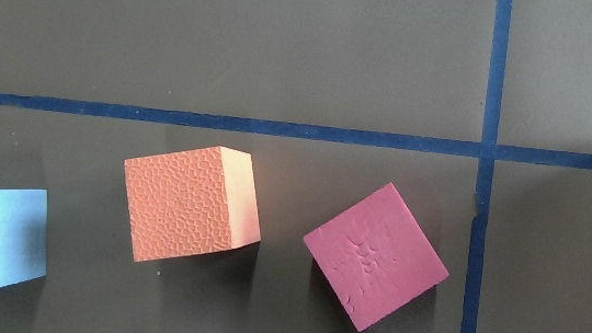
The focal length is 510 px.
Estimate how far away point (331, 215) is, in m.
0.34
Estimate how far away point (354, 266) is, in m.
0.28
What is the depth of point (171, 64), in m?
0.36
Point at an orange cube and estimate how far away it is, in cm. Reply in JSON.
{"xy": [191, 198], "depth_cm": 29.1}
